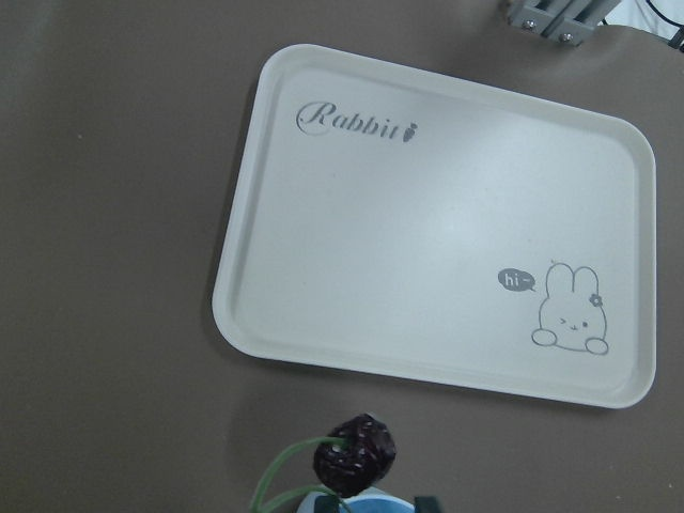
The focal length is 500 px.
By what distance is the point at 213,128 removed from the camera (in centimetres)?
33.6

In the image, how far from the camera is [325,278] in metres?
0.329

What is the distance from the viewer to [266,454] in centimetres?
30.0

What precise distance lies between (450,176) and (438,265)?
6.7 cm

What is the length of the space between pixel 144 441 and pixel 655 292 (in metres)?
0.369

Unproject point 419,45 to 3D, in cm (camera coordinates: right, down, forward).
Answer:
(5.9, -16.3, 38.0)

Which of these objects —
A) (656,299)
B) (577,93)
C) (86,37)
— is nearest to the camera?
(86,37)

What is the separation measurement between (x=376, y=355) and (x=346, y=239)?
0.260 ft

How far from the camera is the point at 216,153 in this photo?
33.3 cm

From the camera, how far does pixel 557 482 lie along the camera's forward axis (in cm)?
32.9

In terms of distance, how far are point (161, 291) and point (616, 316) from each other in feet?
1.038

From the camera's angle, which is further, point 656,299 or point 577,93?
point 577,93

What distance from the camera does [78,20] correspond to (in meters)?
0.335

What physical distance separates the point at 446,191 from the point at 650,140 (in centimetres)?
18.6

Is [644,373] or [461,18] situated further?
[461,18]

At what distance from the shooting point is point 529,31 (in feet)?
1.315

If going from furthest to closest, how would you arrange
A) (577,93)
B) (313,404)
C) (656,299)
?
1. (577,93)
2. (656,299)
3. (313,404)

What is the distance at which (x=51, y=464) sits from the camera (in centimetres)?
27.8

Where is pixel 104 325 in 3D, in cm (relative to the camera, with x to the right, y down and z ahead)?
(-14.3, 4.0, 29.8)

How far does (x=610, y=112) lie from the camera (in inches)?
15.73

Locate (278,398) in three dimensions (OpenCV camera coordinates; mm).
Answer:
(-40, 86, 308)

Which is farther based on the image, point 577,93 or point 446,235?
point 577,93

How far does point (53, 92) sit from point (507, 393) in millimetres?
359
